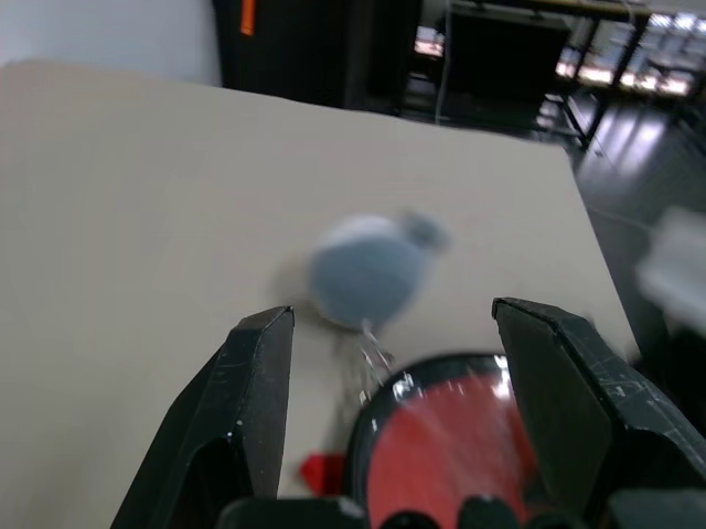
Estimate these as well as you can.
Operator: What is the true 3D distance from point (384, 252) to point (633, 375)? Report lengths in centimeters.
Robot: 19.5 centimeters
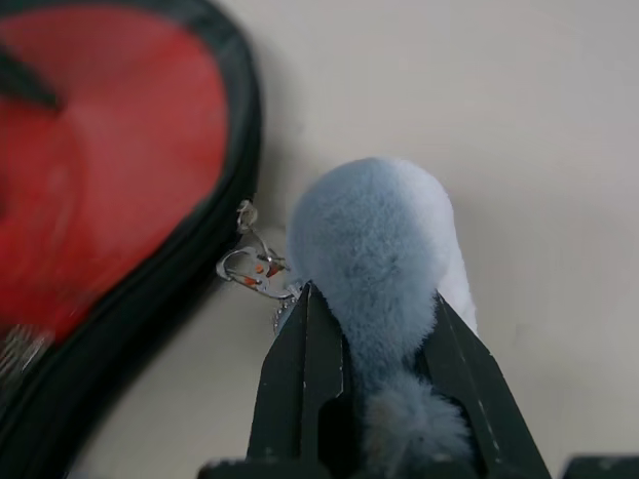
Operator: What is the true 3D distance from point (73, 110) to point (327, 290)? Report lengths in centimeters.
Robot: 16.0 centimeters
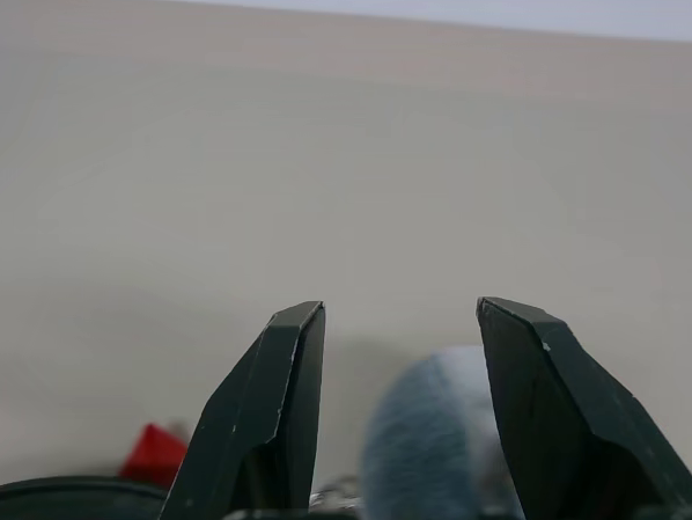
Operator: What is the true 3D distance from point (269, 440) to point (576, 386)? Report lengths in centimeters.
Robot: 4.5 centimeters
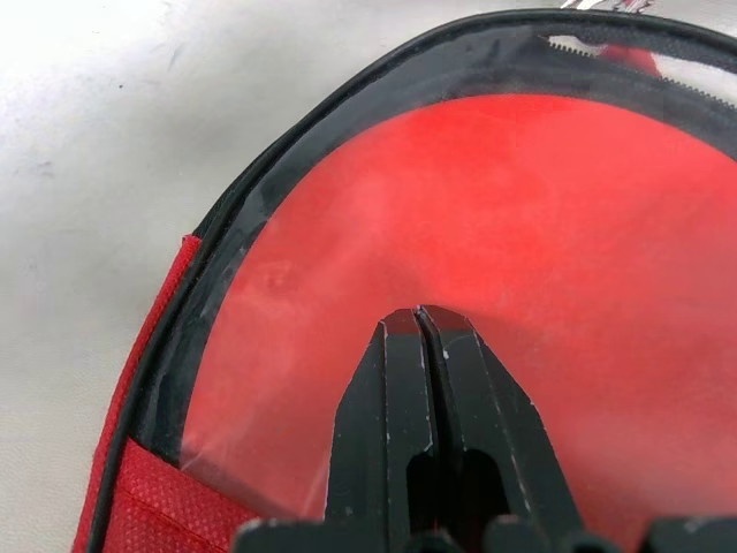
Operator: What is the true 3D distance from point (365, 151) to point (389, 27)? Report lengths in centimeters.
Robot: 6.8 centimeters
